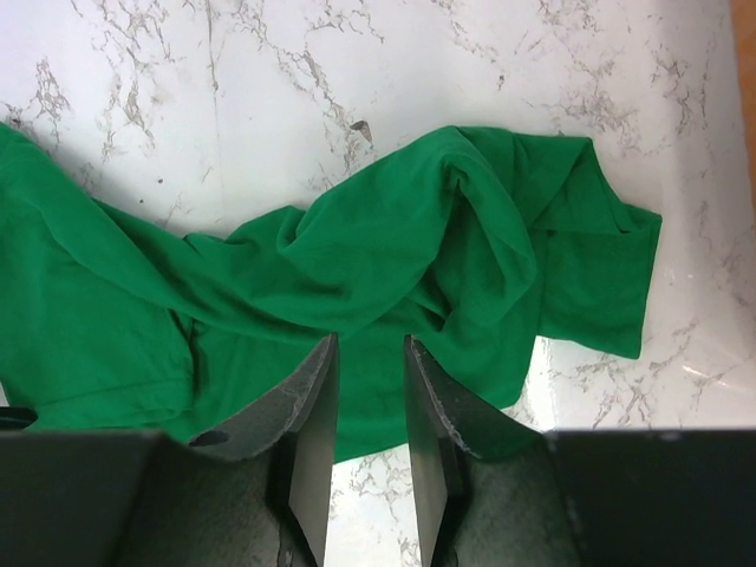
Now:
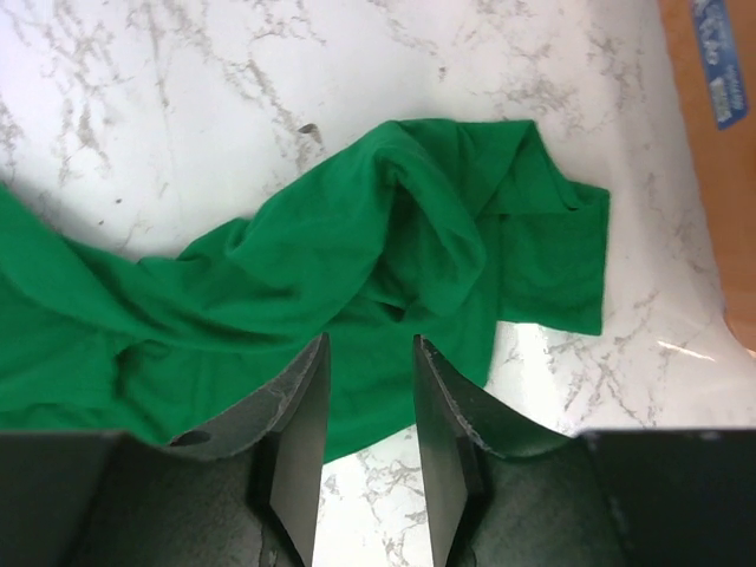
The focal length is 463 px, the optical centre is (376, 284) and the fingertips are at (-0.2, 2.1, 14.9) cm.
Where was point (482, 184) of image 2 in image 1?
[536, 198]
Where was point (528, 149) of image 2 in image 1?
[583, 167]
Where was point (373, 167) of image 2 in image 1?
[439, 171]
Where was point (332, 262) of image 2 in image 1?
[385, 264]
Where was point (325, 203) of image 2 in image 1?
[380, 204]
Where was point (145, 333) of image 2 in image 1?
[187, 310]
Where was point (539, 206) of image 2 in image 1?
[590, 225]
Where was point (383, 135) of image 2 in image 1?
[447, 140]
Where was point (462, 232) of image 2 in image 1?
[516, 245]
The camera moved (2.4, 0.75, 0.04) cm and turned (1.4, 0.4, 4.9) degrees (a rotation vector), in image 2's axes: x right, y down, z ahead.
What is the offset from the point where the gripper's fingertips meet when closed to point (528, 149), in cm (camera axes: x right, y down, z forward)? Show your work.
Match in image 1: (583, 167)
Lens distortion: small
With the camera's turn undone = (583, 167) rotated by (-1.4, -0.4, -4.9) degrees = (568, 162)
Shift in x = 568 - 528 = 40 px
Pixels from centre = 568 - 376 = 192 px
Depth = (focal length · move right - pixels from centre · move ahead) / shift = (463 · 2.4 - 192 · 0.04) / 40 = (1111.2 - 7.68) / 40 = 1103.52 / 40 = 27.6 cm
Right of the camera = (x - centre x) · depth / focal length = (528 - 376) · 27.6 / 463 = 9.1 cm
Down from the camera = (y - centre y) · depth / focal length = (149 - 284) · 27.6 / 463 = -8.0 cm
Offset = (right, down, depth) - fingertips = (9.1, -8.0, 27.6) - (-0.2, 2.1, 14.9) = (9.3, -10.1, 12.7) cm
If I closed now, would that point be between the fingertips? no
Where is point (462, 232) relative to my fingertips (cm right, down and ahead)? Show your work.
Match in image 1: (516, 245)
Lens distortion: small
With the camera's turn undone = (516, 245) rotated by (-1.4, -0.4, -4.9) degrees = (509, 245)
Shift in x = 509 - 462 = 47 px
Pixels from centre = 509 - 376 = 133 px
Depth = (focal length · move right - pixels from centre · move ahead) / shift = (463 · 2.4 - 133 · 0.04) / 47 = (1111.2 - 5.32) / 47 = 1105.88 / 47 = 23.5 cm
Right of the camera = (x - centre x) · depth / focal length = (462 - 376) · 23.5 / 463 = 4.4 cm
Down from the camera = (y - centre y) · depth / focal length = (232 - 284) · 23.5 / 463 = -2.6 cm
Offset = (right, down, depth) - fingertips = (4.4, -2.6, 23.5) - (-0.2, 2.1, 14.9) = (4.6, -4.7, 8.6) cm
If I closed now, would that point be between the fingertips? no
